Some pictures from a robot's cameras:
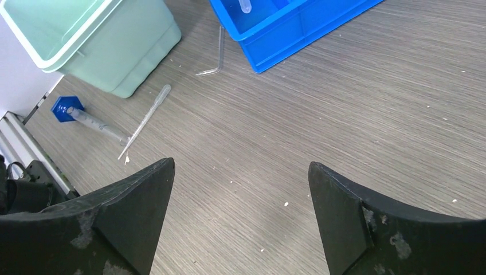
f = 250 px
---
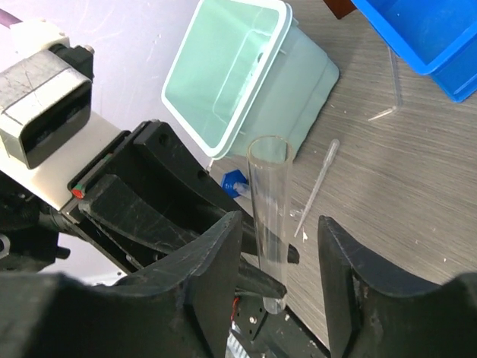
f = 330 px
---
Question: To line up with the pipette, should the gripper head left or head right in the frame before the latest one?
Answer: Left

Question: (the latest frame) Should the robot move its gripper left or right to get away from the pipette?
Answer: Left

